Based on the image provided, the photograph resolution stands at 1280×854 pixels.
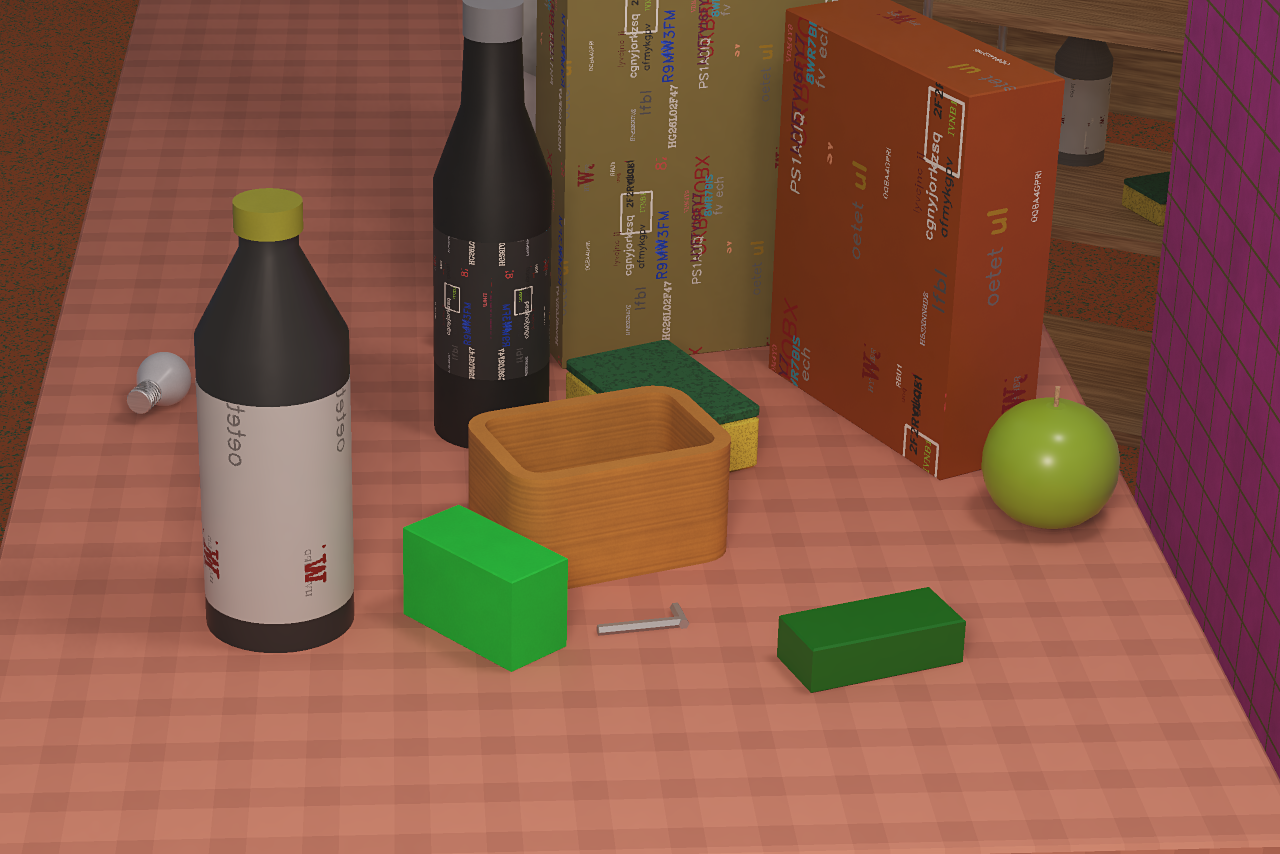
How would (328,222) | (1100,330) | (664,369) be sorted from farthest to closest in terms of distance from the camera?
(1100,330)
(328,222)
(664,369)

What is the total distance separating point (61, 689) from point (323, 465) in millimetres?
150

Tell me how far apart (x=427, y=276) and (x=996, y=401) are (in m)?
0.39

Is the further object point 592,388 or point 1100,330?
point 1100,330

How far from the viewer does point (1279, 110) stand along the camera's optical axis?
7.343 feet

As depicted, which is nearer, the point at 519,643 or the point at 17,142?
the point at 519,643

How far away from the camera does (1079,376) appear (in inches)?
133.93

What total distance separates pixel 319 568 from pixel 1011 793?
0.32 m

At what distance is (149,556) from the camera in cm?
138.7

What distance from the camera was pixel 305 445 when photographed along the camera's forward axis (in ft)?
4.16

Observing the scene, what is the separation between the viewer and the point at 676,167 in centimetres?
156.6

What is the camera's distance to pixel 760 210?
159.4 centimetres

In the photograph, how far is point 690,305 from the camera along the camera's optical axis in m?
1.60

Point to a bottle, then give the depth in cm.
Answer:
[490, 235], 145.0 cm

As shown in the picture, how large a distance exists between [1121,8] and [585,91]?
5.699ft

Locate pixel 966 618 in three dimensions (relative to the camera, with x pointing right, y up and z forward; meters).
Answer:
(0.152, -0.089, 1.352)

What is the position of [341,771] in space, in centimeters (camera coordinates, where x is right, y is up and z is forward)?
(-12.5, -14.4, 121.9)

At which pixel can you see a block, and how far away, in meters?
(485, 587), 1.291 meters

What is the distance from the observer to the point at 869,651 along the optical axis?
1.29 m
